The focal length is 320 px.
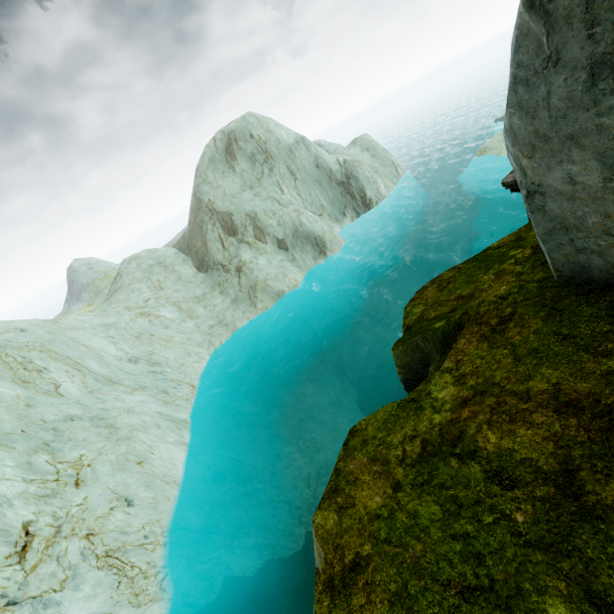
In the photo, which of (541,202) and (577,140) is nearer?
(577,140)

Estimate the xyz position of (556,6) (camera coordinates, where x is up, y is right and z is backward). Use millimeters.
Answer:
(2049, 1702, -2113)

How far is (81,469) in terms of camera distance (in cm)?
1227

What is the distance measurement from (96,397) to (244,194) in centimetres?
2035

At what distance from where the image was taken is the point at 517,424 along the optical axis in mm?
2733

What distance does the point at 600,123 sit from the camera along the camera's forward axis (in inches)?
88.7

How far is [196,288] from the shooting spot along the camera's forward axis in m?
26.9

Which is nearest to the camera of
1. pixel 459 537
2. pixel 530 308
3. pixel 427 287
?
pixel 459 537

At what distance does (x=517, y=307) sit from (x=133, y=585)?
44.3 feet

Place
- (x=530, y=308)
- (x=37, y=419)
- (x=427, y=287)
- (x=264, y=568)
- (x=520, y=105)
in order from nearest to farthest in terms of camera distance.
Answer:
(x=520, y=105) → (x=530, y=308) → (x=427, y=287) → (x=264, y=568) → (x=37, y=419)

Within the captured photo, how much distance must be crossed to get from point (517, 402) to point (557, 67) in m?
2.68

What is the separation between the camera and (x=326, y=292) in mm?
25406

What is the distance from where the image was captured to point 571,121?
241 cm

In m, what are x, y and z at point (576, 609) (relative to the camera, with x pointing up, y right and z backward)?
(-1.68, 1.50, -1.77)

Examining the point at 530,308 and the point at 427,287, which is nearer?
the point at 530,308

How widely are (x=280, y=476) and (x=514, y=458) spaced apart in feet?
52.1

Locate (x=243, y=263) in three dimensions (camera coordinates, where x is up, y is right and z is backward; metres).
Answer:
(3.64, -5.26, -26.27)

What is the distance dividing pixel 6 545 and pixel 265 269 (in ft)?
65.5

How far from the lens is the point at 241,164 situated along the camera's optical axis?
29.6 m

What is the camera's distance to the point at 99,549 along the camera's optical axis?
1061 cm

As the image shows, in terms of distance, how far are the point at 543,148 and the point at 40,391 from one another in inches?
718

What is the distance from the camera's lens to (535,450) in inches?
98.7

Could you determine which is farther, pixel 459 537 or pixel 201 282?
pixel 201 282
